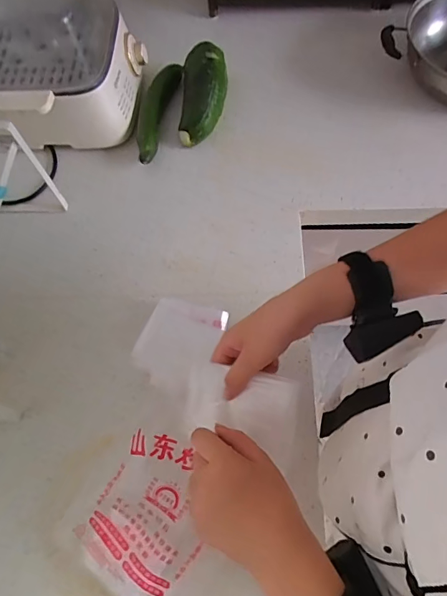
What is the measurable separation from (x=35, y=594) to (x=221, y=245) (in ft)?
1.568

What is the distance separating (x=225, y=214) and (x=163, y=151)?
0.506ft

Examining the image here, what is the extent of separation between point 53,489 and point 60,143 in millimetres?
522

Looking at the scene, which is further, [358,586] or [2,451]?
[2,451]

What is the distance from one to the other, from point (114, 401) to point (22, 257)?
0.265 metres

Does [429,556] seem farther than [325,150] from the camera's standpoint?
No

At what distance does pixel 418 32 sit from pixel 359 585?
80.3cm

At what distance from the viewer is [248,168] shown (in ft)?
2.158

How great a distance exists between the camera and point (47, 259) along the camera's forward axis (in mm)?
614

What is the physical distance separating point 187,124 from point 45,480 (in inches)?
21.25

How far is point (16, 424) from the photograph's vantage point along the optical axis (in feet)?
1.737

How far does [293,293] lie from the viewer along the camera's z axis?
388mm

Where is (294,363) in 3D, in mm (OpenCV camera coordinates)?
(94, 86, 539)

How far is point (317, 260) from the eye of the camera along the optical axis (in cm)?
126.0

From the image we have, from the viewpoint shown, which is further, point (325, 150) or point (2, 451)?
point (325, 150)

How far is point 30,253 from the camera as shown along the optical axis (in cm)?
61.7

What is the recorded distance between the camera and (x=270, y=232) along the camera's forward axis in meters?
0.613

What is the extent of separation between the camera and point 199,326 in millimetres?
531

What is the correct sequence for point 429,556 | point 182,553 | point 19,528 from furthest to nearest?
point 19,528 → point 182,553 → point 429,556

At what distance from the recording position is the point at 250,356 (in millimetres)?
396

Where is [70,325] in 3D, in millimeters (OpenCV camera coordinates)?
(-215, 38, 578)

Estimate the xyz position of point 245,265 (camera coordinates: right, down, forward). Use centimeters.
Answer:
(3.3, -4.7, 59.7)

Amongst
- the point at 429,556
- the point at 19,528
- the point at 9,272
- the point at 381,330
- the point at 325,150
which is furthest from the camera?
the point at 325,150
